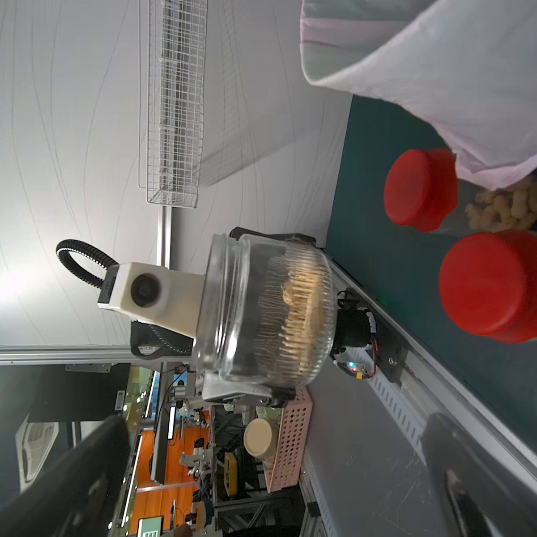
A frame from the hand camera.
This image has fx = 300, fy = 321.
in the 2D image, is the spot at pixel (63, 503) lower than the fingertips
Yes.

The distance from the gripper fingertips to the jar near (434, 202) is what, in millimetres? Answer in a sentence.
The gap from the gripper tips to the jar near (434, 202) is around 236 millimetres.

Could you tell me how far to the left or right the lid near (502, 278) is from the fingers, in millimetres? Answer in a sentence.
The left/right gap between the gripper fingers and the lid near (502, 278) measures 140 millimetres right.

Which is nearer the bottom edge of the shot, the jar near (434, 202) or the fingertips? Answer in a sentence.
The fingertips are closer to the bottom edge than the jar near (434, 202).

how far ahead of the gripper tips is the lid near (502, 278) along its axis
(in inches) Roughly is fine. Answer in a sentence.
Depth-wise, along the approach, the lid near (502, 278) lies in front of the fingers by 4 inches.

